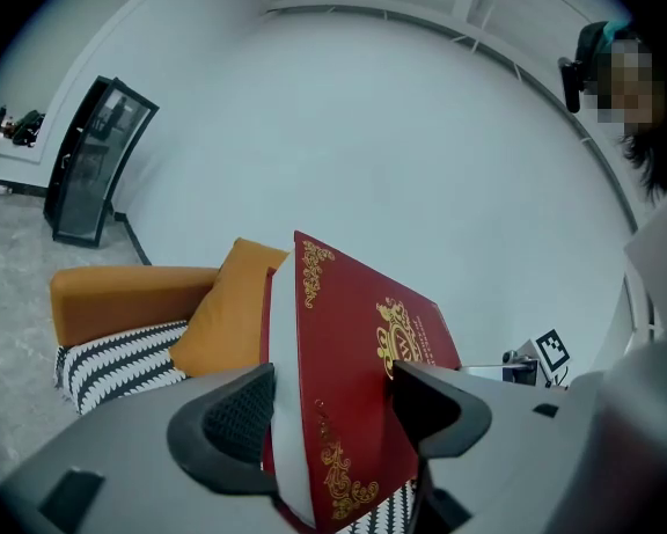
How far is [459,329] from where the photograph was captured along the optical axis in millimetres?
594

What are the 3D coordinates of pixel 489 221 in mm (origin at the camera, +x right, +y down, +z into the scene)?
(647, -198, 580)

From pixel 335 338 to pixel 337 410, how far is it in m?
0.03

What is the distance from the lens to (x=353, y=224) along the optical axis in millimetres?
674

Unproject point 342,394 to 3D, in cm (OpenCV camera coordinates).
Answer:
(0.4, 5.8, 6.8)

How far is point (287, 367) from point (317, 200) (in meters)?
0.70

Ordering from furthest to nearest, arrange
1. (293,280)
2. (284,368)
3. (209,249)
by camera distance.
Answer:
(209,249), (293,280), (284,368)

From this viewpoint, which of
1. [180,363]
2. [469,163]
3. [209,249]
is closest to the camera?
[180,363]

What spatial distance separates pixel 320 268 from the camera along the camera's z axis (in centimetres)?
10.5

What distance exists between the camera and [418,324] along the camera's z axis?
0.13 metres

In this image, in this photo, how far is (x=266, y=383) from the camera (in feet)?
0.22

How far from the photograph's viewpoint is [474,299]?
58.7cm

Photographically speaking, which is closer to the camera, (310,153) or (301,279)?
(301,279)

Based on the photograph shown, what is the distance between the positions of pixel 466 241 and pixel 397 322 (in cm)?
69.6

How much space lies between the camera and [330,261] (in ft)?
0.37

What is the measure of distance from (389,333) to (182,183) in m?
1.34

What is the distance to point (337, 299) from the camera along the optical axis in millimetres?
99

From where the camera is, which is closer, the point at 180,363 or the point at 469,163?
the point at 180,363

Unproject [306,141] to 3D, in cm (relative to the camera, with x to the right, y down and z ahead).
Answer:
(-12.4, -57.4, 71.1)

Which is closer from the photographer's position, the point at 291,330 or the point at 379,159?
the point at 291,330

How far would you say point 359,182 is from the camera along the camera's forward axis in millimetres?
672

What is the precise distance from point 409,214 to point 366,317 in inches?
25.44

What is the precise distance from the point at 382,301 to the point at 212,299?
20.02 inches
